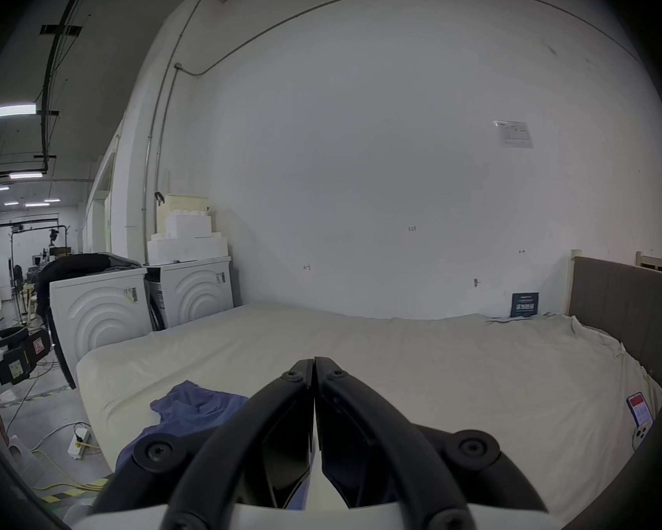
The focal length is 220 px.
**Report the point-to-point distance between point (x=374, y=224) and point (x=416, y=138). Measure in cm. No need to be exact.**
55 centimeters

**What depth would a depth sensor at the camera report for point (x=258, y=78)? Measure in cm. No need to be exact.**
137 centimeters

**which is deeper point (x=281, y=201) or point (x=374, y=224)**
point (x=281, y=201)

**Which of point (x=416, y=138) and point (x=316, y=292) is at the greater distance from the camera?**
point (x=316, y=292)

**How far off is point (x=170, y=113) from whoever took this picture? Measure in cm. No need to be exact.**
154 centimeters

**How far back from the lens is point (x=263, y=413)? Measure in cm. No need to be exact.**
6 centimeters

